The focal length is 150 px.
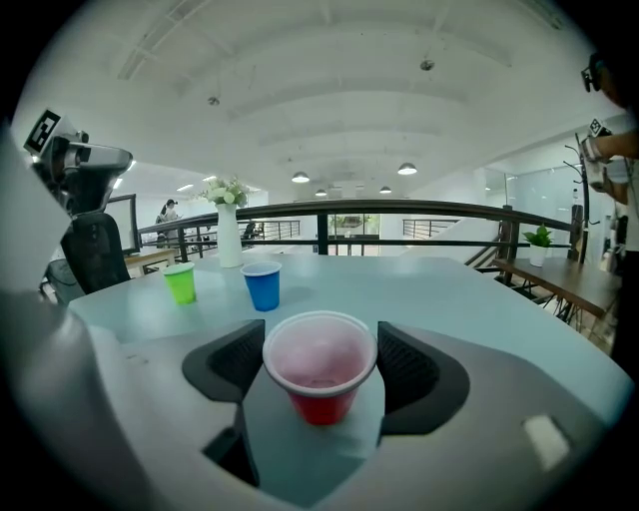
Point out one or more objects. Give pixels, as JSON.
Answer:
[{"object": "green cup", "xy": [181, 283]}, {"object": "red cup", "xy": [319, 374]}]

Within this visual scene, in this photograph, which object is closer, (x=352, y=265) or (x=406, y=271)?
(x=406, y=271)

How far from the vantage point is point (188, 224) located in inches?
44.09

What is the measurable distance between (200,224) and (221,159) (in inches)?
130.32

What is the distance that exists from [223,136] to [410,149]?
5.558m

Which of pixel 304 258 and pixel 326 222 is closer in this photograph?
pixel 304 258

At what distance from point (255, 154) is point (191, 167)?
220.5 centimetres

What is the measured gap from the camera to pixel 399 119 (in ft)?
9.393

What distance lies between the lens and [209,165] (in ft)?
9.493

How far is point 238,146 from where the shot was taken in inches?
133.61

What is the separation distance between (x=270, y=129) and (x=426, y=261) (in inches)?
184.99

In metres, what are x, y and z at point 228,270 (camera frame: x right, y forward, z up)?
(-0.338, 0.494, -0.083)

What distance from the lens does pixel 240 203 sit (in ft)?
1.717

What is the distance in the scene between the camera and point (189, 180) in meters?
4.402

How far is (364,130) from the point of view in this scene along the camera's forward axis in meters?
3.492

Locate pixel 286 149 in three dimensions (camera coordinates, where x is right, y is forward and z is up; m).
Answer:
(-1.170, 4.423, 3.284)

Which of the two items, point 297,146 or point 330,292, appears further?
point 297,146

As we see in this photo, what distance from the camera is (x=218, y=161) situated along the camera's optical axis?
308.8 cm
